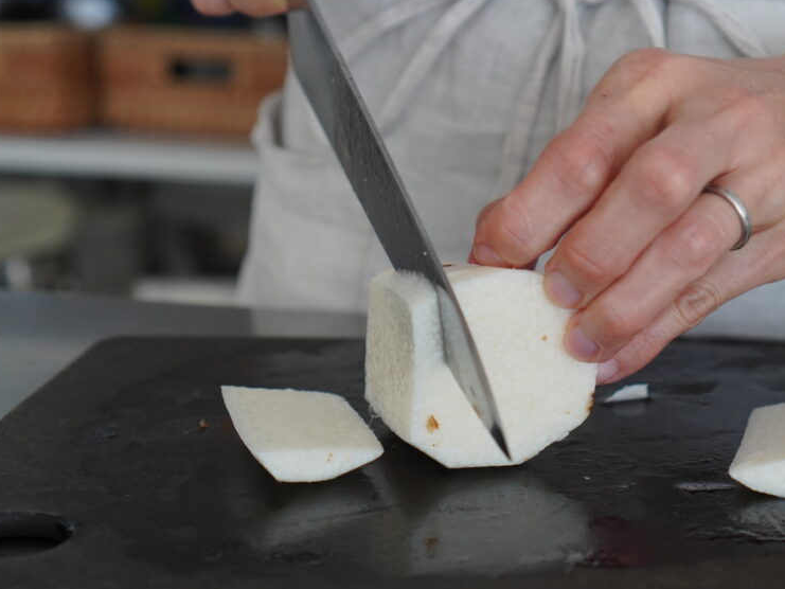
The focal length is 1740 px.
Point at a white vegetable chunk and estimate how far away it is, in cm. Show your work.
Position in the image: (502, 352)
Edges: (366, 332), (589, 402)
Span in pixels = √((589 − 366)² + (402 − 332)²) = 234 px
Real span ≈ 8.3 cm
Depth = focal length × real span ÷ span in pixels = 1740 × 8.3 ÷ 234 = 61.7 cm
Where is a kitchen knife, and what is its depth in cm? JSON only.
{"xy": [376, 176], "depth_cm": 63.4}
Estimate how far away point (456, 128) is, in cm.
77.8
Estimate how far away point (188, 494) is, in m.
0.594
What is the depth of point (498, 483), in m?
0.611
